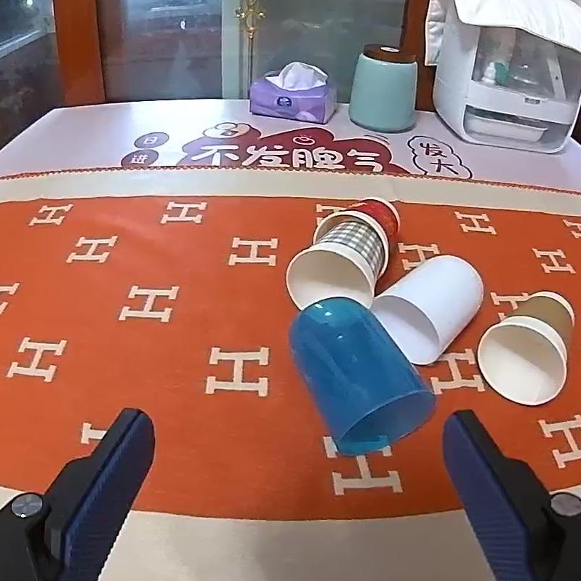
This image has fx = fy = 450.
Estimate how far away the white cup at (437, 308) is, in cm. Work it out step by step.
Physical size ≈ 6.1 cm
Opposite edges: (410, 272), (457, 335)
Size in pixels = sqrt((457 - 410)^2 + (335 - 272)^2) = 79 px
Distance = focal length * physical size / size in pixels = 450 * 6.1 / 79 = 34.7 cm
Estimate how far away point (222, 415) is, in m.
0.303
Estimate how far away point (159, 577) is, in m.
0.213
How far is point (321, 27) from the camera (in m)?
0.750
